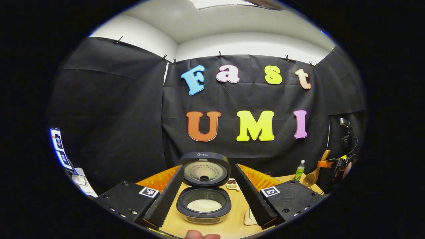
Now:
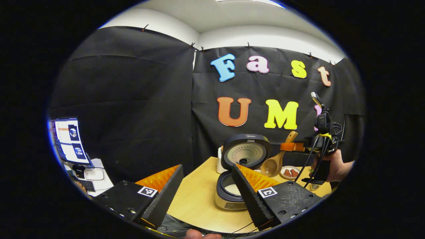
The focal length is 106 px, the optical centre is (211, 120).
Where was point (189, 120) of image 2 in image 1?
[160, 136]
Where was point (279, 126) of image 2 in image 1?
[254, 139]
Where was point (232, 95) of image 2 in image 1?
[201, 108]
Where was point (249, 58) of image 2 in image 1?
[220, 68]
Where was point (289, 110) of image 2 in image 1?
[264, 120]
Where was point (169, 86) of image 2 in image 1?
[138, 102]
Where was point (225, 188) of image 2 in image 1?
[191, 204]
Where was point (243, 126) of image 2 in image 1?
[213, 141]
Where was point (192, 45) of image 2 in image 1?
[164, 57]
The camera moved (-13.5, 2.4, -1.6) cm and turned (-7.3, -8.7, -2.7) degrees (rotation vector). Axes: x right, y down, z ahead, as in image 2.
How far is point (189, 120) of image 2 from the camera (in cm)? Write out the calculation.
Match in image 1: (160, 136)
Lens distortion: too large to triangulate
Depth by eye ≈ 104.3 cm
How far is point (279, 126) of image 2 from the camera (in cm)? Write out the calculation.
Match in image 1: (254, 139)
Lens distortion: too large to triangulate
Depth by eye ≈ 81.2 cm
